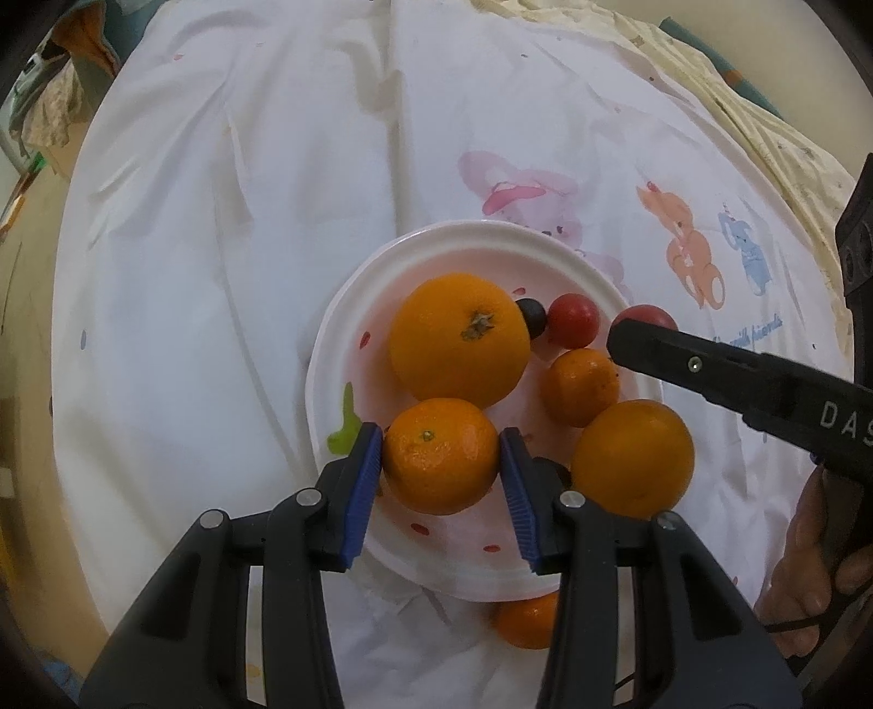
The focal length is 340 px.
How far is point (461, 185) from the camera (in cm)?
20.9
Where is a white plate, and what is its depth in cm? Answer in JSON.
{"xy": [339, 328], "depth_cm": 14.5}
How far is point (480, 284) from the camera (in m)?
0.137
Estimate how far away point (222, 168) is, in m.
0.157
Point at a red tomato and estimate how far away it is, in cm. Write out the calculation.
Position in the image: (573, 319)
Opposite edges: (570, 349), (577, 293)
Size in the image = sqrt((577 - 570)**2 + (349 - 293)**2) = 56 px
True size ~ 3.0 cm
Depth = focal length * true size / size in the image = 340 * 3.0 / 56 = 18.2 cm
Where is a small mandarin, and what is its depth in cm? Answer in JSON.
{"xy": [581, 385], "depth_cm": 15.6}
